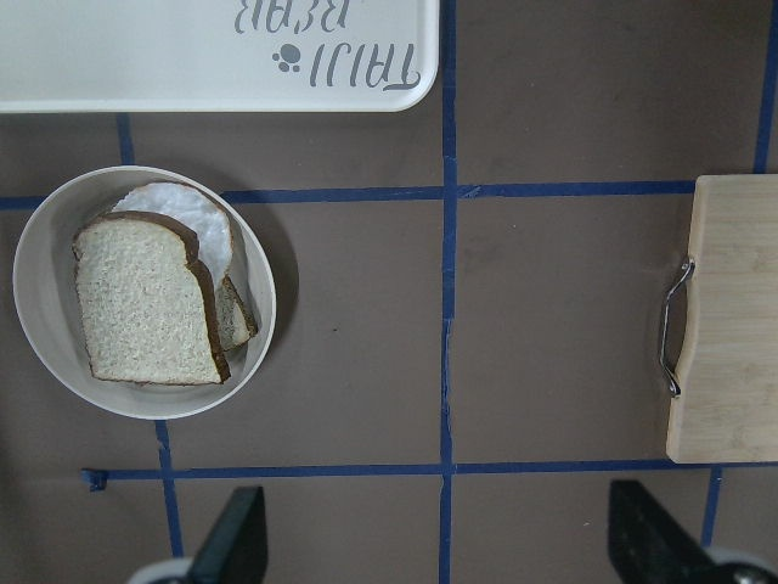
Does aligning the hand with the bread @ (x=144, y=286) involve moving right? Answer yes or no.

no

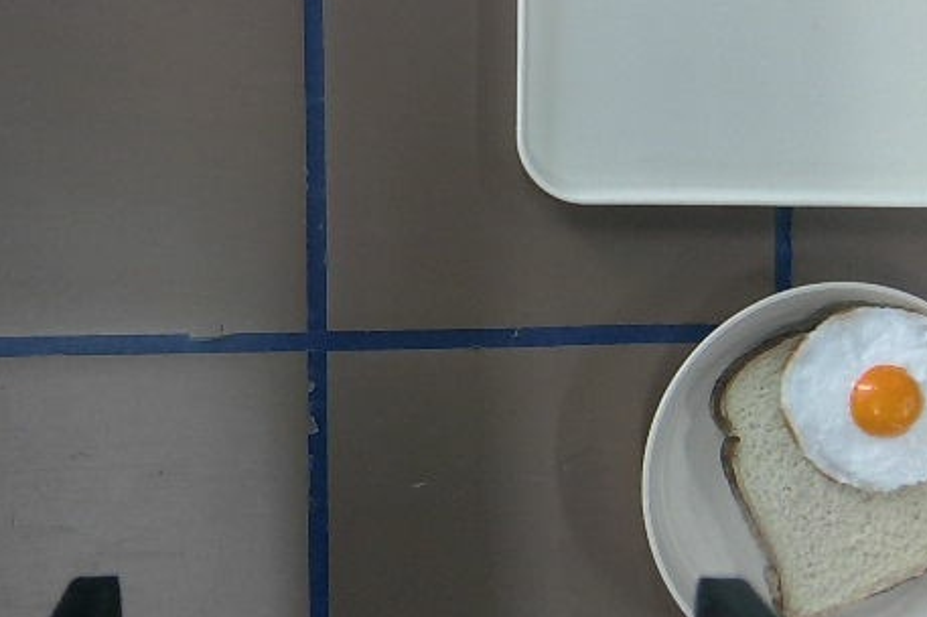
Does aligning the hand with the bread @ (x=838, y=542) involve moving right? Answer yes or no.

yes

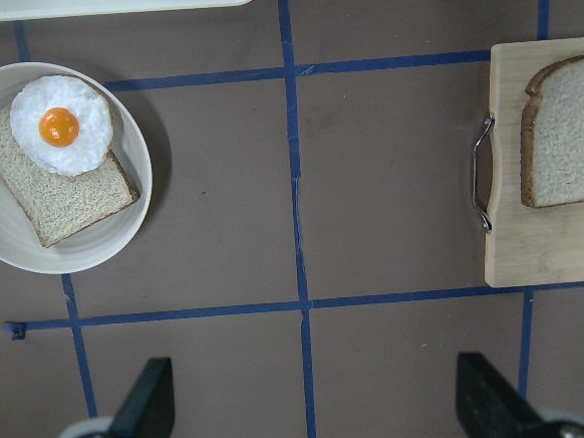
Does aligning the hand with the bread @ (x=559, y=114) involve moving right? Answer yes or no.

yes

